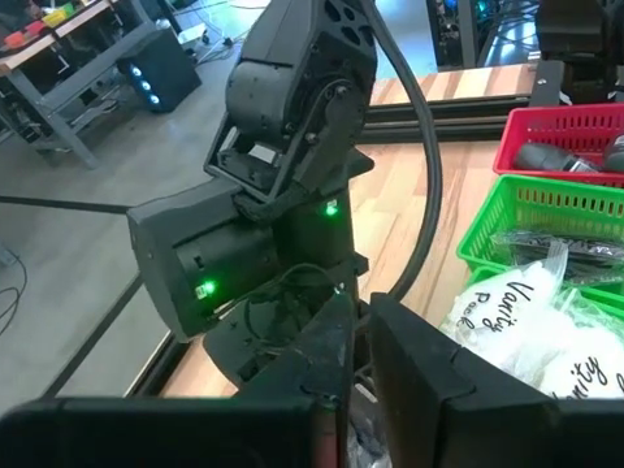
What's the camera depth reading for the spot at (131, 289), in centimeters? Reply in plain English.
Depth: 205 cm.
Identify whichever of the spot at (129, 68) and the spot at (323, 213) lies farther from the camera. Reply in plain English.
The spot at (129, 68), it's more distant.
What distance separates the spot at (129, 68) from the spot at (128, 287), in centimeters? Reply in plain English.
Around 205 cm, point to point.
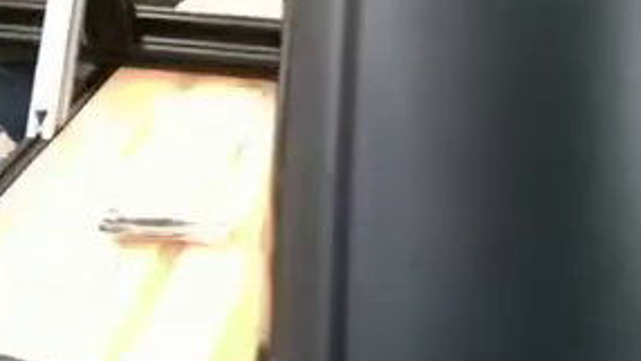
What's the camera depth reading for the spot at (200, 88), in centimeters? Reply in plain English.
Depth: 61 cm.
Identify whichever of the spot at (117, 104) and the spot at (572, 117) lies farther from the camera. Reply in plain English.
The spot at (117, 104), it's more distant.
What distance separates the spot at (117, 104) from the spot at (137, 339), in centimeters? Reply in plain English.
Around 25 cm, point to point.
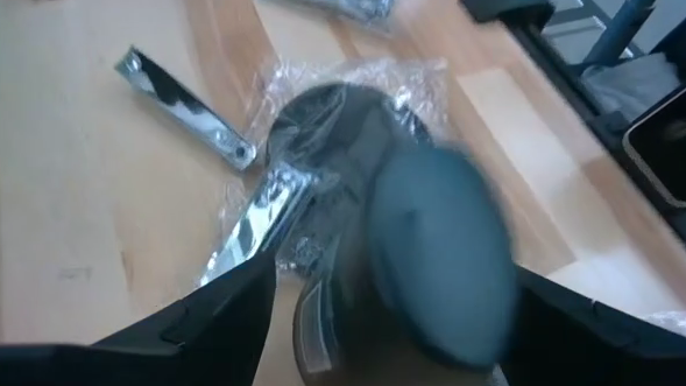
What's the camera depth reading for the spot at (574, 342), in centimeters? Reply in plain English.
Depth: 7 cm.
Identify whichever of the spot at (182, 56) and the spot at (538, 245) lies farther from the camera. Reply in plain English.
The spot at (182, 56), it's more distant.
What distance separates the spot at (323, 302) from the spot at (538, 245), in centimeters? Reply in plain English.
Around 12 cm, point to point.
